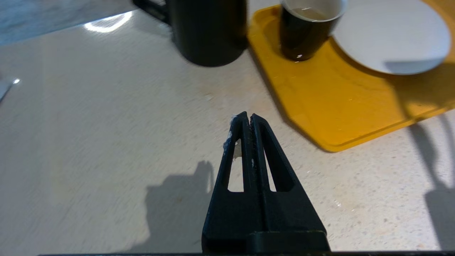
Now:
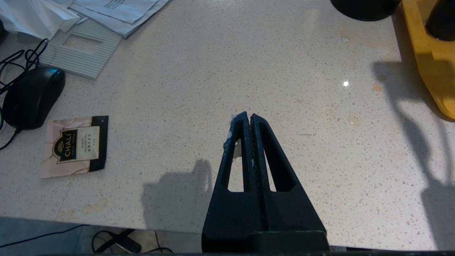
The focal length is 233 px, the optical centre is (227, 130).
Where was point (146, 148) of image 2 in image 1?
[88, 192]
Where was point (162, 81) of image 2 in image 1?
[103, 116]
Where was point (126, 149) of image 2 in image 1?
[66, 196]
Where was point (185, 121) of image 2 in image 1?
[129, 157]
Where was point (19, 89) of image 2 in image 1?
out of view
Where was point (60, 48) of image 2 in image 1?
out of view
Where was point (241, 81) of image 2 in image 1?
[186, 106]
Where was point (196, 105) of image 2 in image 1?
[139, 138]
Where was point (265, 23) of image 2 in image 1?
hidden
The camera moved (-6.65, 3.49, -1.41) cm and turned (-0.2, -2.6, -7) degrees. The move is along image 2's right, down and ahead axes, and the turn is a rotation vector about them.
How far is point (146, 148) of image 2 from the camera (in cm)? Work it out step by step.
In image 1: (88, 192)
Lens distortion: small
Without the rotation = (88, 192) rotated by (0.2, 2.6, 7) degrees = (96, 173)
Disparity in x = 96 - 146 = -50 px
Pixels from centre = 96 - 227 = -131 px
Depth = (focal length * move right - pixels from centre * move ahead) / disparity = (233 * (-6.65) - (-131) * (-1.41)) / (-50) = (-1549.45 - 184.71) / (-50) = -1734.16 / (-50) = 34.7 cm
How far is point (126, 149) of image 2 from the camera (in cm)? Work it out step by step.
In image 1: (66, 196)
Lens distortion: small
Without the rotation = (66, 196) rotated by (0.2, 2.6, 7) degrees = (75, 174)
Disparity in x = 75 - 126 = -51 px
Pixels from centre = 75 - 227 = -152 px
Depth = (focal length * move right - pixels from centre * move ahead) / disparity = (233 * (-6.65) - (-152) * (-1.41)) / (-51) = (-1549.45 - 214.32) / (-51) = -1763.77 / (-51) = 34.6 cm
